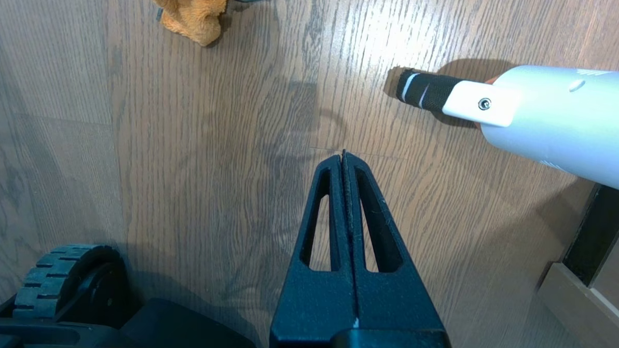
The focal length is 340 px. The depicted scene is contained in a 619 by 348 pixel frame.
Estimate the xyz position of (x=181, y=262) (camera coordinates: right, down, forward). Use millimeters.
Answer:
(-191, 130, 490)

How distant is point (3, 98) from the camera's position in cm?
41.6

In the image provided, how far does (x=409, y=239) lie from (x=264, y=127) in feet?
0.823

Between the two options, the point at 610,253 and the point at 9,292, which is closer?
the point at 610,253

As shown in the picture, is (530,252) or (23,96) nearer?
(23,96)

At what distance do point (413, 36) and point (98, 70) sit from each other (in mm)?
371

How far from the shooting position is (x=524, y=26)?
14.38 inches

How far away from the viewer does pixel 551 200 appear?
437mm

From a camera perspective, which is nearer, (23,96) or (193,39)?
(193,39)

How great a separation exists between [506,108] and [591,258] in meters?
0.320

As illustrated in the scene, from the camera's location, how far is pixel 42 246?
0.495 meters

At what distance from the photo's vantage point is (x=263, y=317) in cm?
51.9

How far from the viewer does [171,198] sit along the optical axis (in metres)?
0.454

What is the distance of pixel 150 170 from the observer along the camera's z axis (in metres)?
0.441

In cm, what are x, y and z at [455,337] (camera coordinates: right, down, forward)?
(23.2, 26.1, 52.3)

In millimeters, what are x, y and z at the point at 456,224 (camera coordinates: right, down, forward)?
(199, 68, 453)

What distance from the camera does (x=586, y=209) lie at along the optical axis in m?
0.444

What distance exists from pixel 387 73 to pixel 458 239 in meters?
0.251

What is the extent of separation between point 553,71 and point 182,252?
484 millimetres

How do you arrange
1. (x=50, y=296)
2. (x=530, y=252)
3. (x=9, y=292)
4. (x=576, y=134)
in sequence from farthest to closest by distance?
(x=9, y=292) → (x=530, y=252) → (x=50, y=296) → (x=576, y=134)

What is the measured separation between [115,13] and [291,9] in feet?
0.650

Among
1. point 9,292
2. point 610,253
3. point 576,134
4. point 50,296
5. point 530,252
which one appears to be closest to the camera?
point 576,134

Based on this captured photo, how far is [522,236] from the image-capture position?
457 mm
